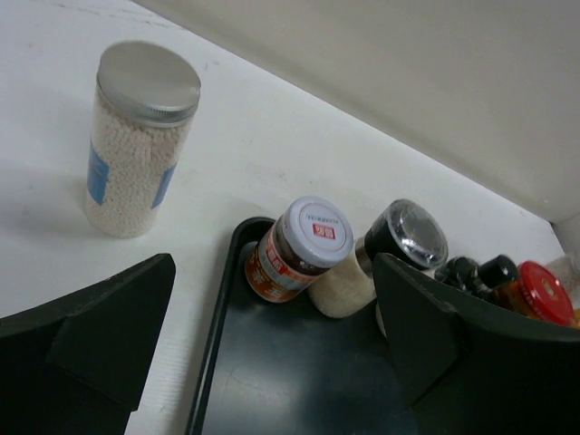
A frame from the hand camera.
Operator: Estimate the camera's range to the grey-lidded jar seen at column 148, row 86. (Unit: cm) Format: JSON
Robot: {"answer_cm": 19.9}
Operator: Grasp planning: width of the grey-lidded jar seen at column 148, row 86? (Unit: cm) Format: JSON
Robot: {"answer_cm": 5.6}
